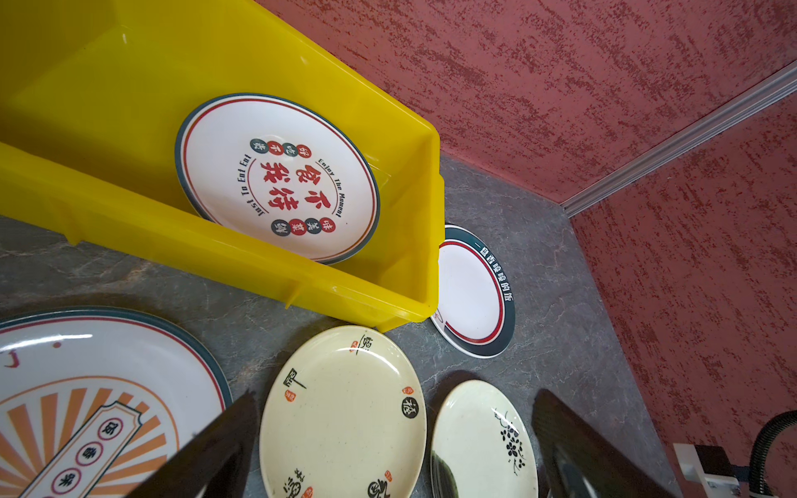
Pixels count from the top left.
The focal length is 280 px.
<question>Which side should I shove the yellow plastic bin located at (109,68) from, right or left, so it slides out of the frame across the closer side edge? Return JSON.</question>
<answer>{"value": "right"}</answer>
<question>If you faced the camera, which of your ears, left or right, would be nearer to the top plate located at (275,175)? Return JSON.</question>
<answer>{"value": "right"}</answer>
